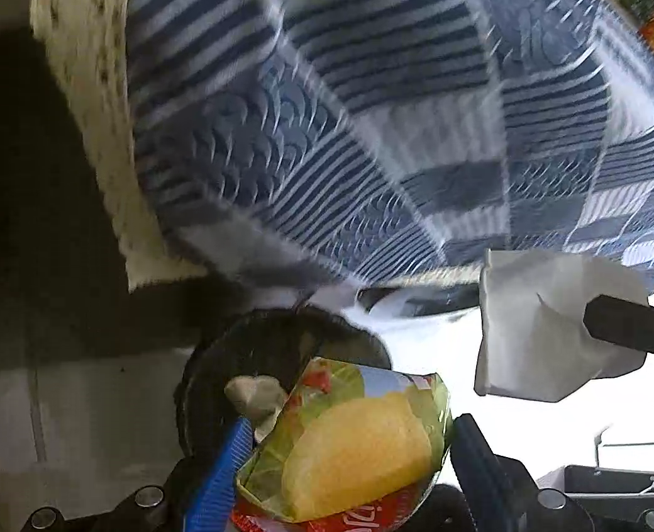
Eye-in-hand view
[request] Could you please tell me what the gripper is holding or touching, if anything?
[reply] A crumpled snack packet
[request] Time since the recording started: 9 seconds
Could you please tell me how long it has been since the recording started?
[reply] It has been 9 seconds since the recording started.
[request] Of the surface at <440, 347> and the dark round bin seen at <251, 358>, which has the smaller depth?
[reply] the dark round bin seen at <251, 358>
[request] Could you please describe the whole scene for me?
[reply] A gripper is holding a colourful snack packet over a dark round bin on a tiled floor. A blue and white patterned cloth with a cream fringe hangs across the top of the view. On the right, a white, paper-like item is next to a dark arm-like part, against a very bright area.
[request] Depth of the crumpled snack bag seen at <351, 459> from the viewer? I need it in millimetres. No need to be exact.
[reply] ~92 millimetres
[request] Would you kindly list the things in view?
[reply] Patterned cloth, dark round bin, snack packet, crumpled white tissue, white sheet-like item, gripper fingers, tiled floor
